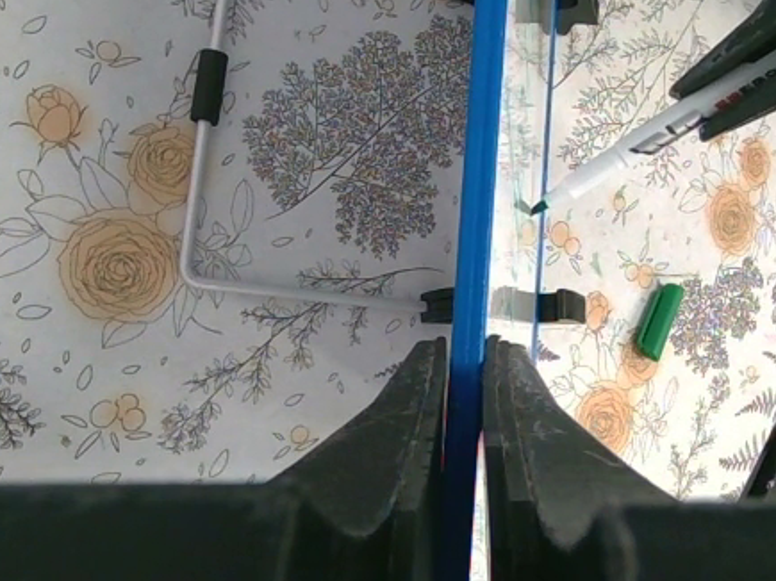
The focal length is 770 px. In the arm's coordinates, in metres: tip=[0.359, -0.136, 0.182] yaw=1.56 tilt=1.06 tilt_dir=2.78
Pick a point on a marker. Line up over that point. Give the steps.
Marker: pixel (723, 91)
Going straight down, the gripper lands at: (244, 346)
Offset right in the picture ≈ 0.106 m
Offset up in the picture ≈ 0.080 m
Picture right, in the arm's axes = (cos(yaw), sin(yaw)) = (cos(1.56), sin(1.56)) = (0.011, 1.000)
Picture up, in the arm's axes = (-sin(yaw), cos(yaw)) = (-1.000, 0.011)
Move = offset right × picture right + offset up × picture up = 0.106 × (0.011, 1.000) + 0.080 × (-1.000, 0.011) = (-0.079, 0.107) m
New position = tip + move = (0.359, -0.136) + (-0.079, 0.107) = (0.280, -0.029) m
Length of the move = √((-0.079)² + 0.107²) = 0.133 m
Lined up already (within 0.02 m)? 0.133 ≥ 0.02, so no
